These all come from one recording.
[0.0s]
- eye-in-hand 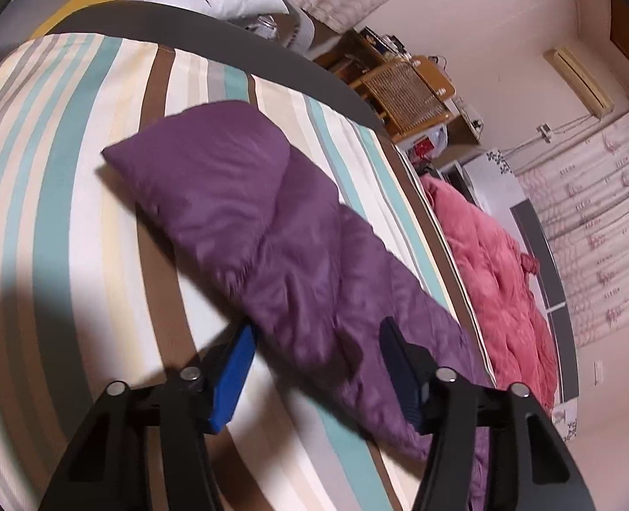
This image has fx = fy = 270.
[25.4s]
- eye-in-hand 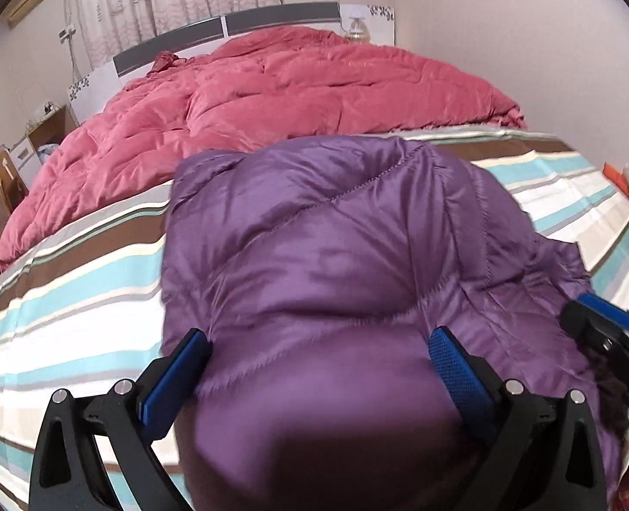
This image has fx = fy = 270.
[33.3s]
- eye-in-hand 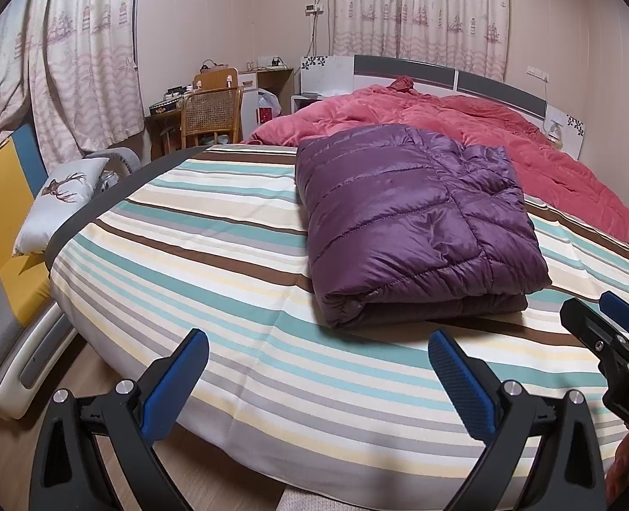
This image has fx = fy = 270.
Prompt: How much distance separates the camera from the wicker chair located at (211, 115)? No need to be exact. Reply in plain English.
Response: The depth of the wicker chair located at (211, 115) is 1.2 metres.

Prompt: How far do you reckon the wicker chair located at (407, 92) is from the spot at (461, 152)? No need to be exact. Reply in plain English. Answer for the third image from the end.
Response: The distance from the wicker chair located at (407, 92) to the spot at (461, 152) is 1.4 metres.

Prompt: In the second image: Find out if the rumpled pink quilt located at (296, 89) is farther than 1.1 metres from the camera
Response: no

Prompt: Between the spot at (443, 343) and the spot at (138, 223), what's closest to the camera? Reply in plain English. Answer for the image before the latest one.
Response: Between the spot at (443, 343) and the spot at (138, 223), the one more in the foreground is the spot at (443, 343).

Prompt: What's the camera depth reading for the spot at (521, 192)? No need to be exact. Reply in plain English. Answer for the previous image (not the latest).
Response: Measured from the camera, the spot at (521, 192) is 0.3 metres away.

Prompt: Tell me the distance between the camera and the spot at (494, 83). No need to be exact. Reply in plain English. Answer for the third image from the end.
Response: The spot at (494, 83) sits 1.7 metres from the camera.

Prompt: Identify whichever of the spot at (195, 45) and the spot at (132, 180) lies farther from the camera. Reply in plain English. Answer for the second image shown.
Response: Of the spot at (195, 45) and the spot at (132, 180), the one sitting further away is the spot at (195, 45).

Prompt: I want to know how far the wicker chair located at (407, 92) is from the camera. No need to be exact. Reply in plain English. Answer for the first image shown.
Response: The scene depth at the wicker chair located at (407, 92) is 0.9 metres.

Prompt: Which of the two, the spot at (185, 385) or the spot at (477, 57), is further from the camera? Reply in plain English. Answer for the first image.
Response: Of the spot at (185, 385) and the spot at (477, 57), the more distant from the viewpoint is the spot at (477, 57).

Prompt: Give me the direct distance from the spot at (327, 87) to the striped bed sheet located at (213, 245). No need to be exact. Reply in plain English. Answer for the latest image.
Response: The segment joining the spot at (327, 87) and the striped bed sheet located at (213, 245) has a length of 2.4 metres.

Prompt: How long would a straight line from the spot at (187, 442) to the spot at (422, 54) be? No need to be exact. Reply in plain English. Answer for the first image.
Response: The distance separating the spot at (187, 442) and the spot at (422, 54) is roughly 2.1 metres.

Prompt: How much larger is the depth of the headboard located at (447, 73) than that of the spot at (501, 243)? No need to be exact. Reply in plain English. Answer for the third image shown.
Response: From the camera, the headboard located at (447, 73) is more distant than the spot at (501, 243) by 1.5 metres.

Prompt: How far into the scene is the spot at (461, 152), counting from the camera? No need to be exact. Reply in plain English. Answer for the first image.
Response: Looking through the camera, the spot at (461, 152) is about 2.0 metres away.

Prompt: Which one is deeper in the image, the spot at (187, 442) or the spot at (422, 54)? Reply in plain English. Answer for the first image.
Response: Of the spot at (422, 54) and the spot at (187, 442), the one farther from the camera is the spot at (422, 54).

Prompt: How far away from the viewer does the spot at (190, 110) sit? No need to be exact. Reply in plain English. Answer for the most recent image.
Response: The distance between the lens and the spot at (190, 110) is 1.2 metres.

